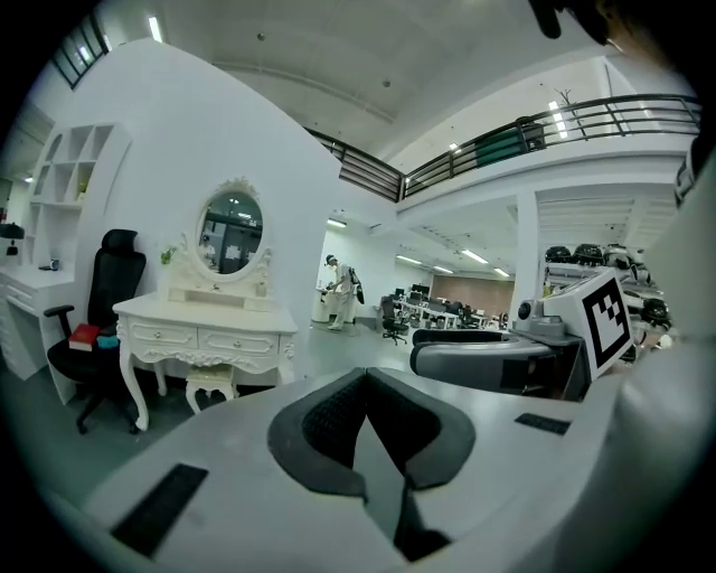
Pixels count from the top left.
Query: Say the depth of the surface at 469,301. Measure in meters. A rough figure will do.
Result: 4.35 meters
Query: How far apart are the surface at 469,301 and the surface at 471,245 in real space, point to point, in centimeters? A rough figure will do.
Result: 186 centimeters
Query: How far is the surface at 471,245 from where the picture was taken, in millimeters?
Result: 3250 millimeters
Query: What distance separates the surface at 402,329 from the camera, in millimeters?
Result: 3279 millimeters
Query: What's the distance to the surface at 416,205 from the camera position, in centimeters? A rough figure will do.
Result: 237 centimeters
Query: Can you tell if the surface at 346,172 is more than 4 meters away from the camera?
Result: no
